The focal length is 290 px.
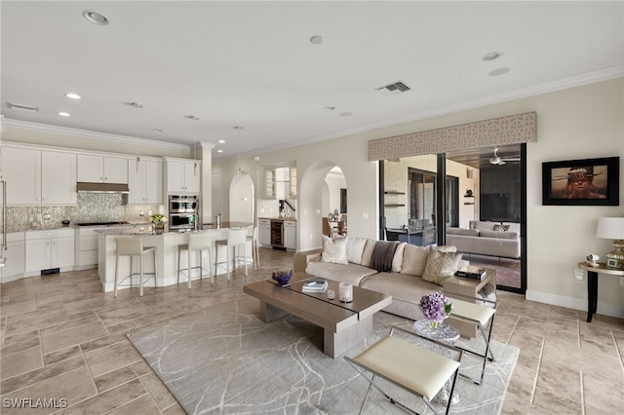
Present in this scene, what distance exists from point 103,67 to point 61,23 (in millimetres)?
807

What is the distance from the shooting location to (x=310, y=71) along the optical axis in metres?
3.43

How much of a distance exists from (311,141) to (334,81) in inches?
128

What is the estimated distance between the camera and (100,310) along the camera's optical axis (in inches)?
149

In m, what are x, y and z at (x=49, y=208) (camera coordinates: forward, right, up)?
(6.00, -5.48, -0.03)

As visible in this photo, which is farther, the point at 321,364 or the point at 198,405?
the point at 321,364

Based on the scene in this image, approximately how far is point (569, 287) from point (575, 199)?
1.16 m

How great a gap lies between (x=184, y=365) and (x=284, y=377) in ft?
2.98

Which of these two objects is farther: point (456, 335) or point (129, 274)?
point (129, 274)

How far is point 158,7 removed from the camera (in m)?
2.28

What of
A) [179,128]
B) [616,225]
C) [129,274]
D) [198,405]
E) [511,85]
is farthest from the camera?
[179,128]

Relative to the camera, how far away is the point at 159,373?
7.90 feet

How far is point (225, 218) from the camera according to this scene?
9.71 metres

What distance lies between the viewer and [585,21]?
2527 mm

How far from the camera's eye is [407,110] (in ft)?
16.1

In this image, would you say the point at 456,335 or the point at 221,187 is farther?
the point at 221,187

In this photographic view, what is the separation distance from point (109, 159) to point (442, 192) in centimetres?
698

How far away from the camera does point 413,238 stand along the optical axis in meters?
5.79

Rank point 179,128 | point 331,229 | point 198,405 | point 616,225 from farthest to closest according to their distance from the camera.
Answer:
point 331,229 → point 179,128 → point 616,225 → point 198,405

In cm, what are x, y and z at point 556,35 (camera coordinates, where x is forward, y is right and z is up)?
(273, 232, 163)

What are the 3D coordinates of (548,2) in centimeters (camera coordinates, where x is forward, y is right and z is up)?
(228, 187, 163)

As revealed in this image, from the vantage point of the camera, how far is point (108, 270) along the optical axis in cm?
458

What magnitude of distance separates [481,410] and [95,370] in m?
3.04
